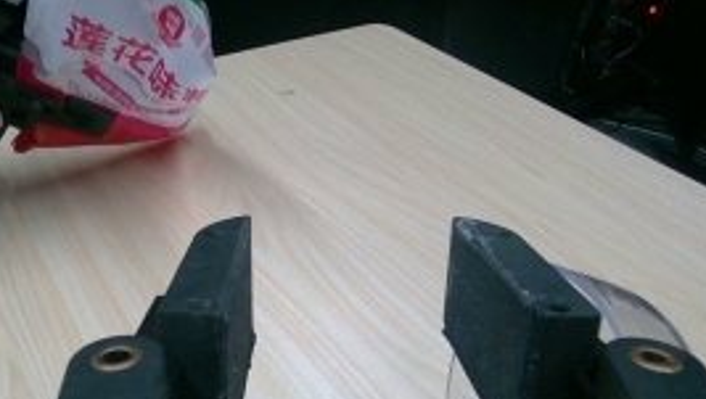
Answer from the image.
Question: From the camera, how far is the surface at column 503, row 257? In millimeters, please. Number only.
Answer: 88

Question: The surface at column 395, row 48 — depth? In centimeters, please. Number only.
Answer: 69.5

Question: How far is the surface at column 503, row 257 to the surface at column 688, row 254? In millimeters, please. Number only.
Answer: 413

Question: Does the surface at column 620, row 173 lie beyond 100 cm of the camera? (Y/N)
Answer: N.

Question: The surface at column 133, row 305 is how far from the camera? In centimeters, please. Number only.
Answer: 34.0

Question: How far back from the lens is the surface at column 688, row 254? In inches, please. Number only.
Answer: 17.2

